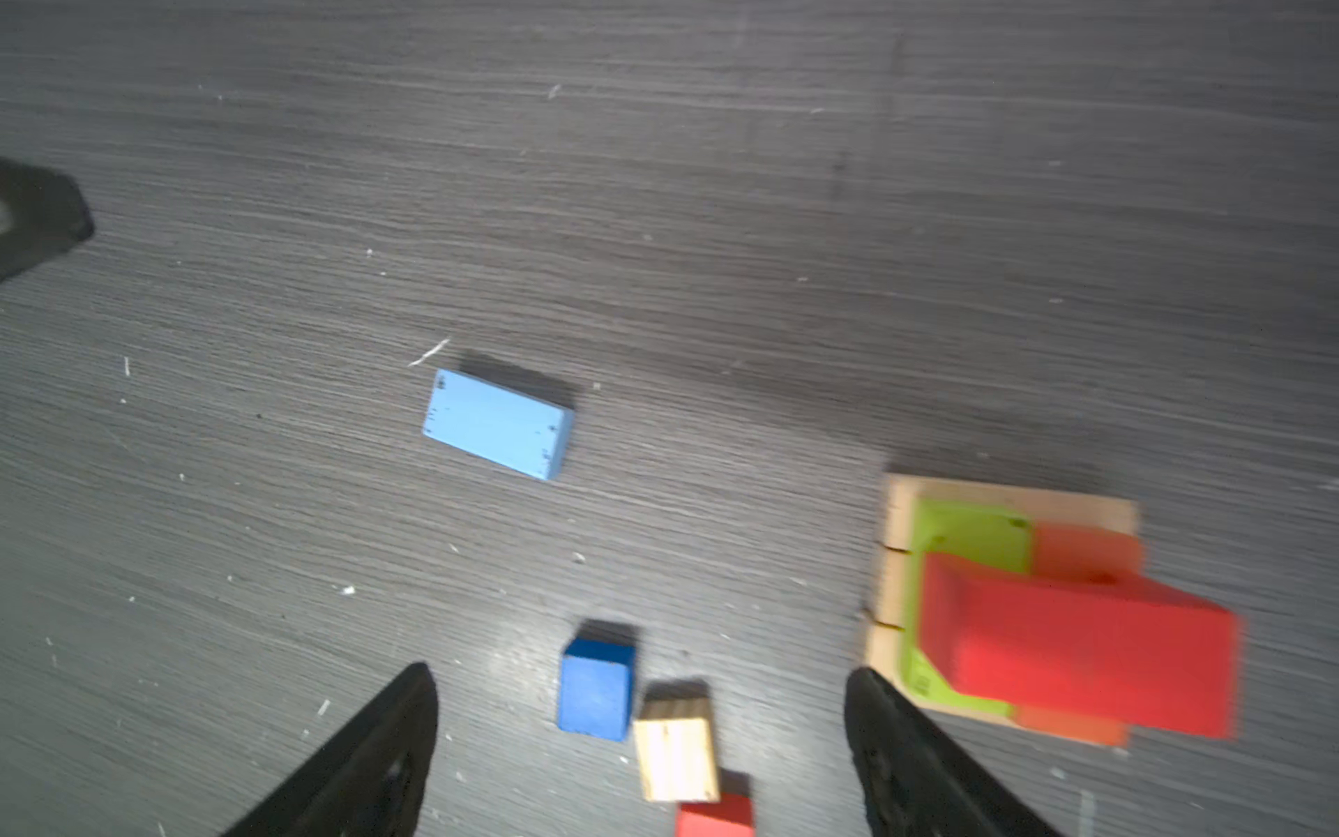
Is the light-blue block at (485, 420) over 6 cm wide? Return a boolean.

false

Down or up in the picture: which way must the tan block at (671, 730) go to end up at the light-blue block at (485, 420)?

up

